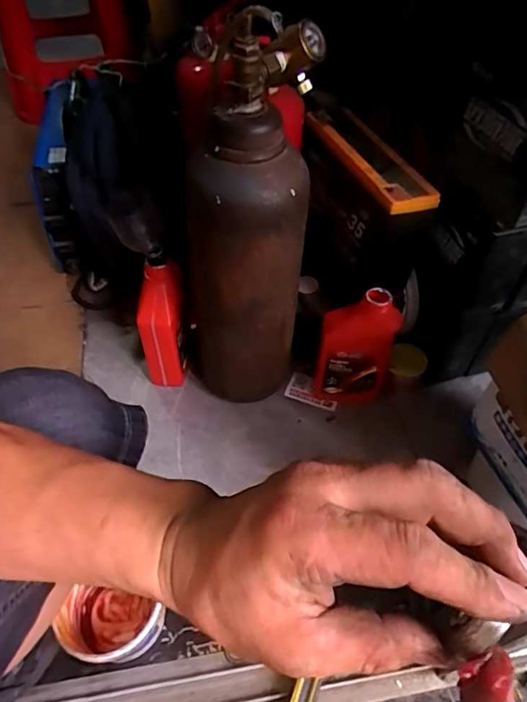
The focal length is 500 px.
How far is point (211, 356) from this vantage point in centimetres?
73.7

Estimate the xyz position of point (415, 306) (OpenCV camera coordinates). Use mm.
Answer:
(239, -71, 785)

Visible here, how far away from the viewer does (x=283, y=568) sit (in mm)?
198

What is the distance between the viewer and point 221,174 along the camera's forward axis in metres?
0.539

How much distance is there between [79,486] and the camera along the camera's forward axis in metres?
0.267

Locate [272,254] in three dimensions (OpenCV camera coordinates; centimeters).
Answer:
(1.0, -11.4, 58.9)

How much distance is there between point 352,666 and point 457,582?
60 millimetres

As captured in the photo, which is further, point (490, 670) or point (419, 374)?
point (419, 374)

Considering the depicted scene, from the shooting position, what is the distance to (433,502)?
8.12 inches

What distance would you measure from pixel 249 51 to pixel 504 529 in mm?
458

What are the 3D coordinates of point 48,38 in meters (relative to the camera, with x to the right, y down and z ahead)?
(-0.772, -1.125, 1.780)

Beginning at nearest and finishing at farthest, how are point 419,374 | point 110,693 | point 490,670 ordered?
point 490,670
point 110,693
point 419,374

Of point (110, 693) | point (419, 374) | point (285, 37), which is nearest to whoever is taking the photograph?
point (285, 37)

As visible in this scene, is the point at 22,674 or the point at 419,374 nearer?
the point at 22,674

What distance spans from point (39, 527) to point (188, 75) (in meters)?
0.766

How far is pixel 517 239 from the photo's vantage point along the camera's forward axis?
0.633 meters

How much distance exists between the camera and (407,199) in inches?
24.93

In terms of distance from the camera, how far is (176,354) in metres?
0.807

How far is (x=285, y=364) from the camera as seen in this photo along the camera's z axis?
79.1cm

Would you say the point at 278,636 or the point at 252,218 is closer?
the point at 278,636

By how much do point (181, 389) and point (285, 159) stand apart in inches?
17.59

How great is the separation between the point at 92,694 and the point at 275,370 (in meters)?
0.464

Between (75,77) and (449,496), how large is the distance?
1.030m
